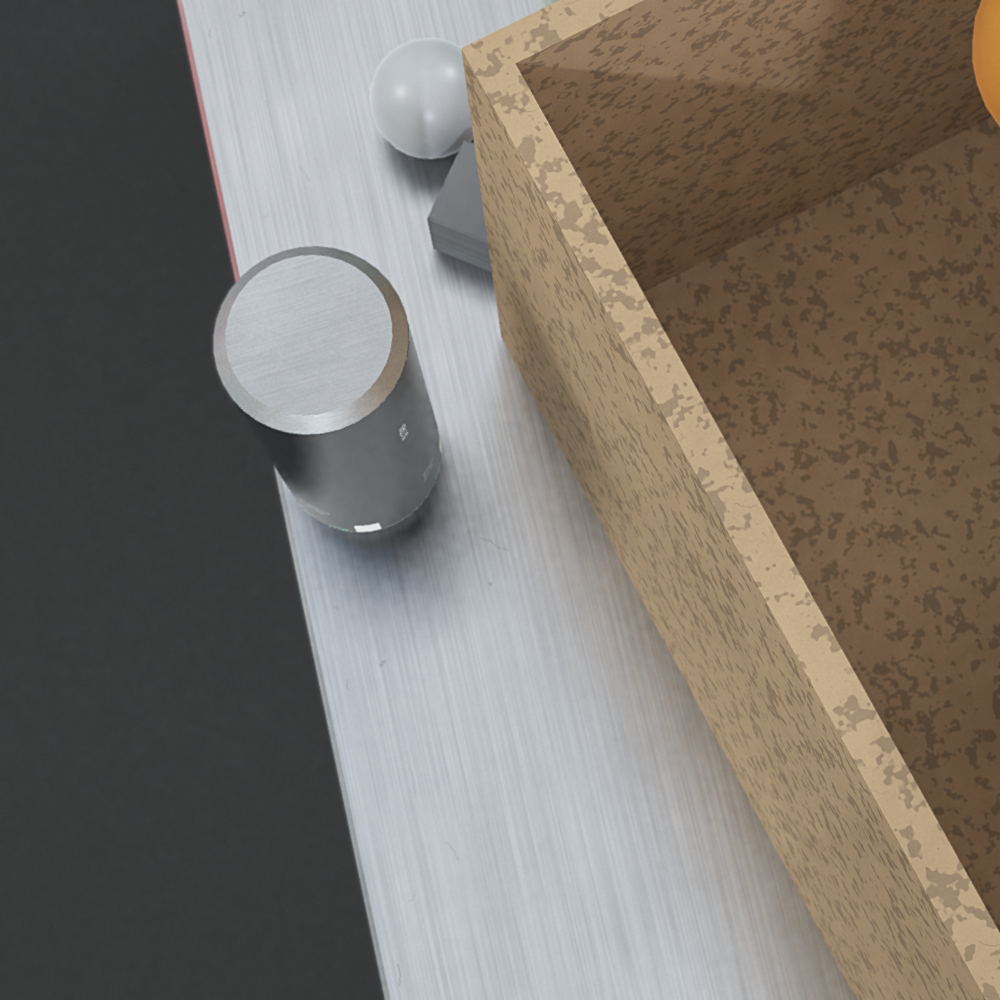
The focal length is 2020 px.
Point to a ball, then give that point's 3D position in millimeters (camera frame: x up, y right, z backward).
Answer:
(422, 98), at (131, -25, -659)

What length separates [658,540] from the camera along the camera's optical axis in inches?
21.67

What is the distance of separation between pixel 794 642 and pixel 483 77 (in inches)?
5.79

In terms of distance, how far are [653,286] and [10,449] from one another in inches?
34.19

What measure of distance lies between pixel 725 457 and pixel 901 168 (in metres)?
0.277

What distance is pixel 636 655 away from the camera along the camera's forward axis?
654mm

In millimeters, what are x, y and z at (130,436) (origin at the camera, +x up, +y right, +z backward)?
(45, -264, -1445)

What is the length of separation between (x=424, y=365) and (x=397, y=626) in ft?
0.291

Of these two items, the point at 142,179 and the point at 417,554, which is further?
the point at 142,179

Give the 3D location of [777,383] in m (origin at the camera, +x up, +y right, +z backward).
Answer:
(0.038, 0.092, -0.669)

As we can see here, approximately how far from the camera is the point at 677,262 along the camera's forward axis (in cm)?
66.6

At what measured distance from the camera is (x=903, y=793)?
1.389ft

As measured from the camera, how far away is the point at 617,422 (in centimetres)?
51.6

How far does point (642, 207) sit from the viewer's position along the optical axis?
1.964ft

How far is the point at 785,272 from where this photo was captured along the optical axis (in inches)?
26.66

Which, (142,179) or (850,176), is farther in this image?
(142,179)

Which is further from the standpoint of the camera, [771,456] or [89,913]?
[89,913]

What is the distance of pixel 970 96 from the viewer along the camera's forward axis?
654 mm
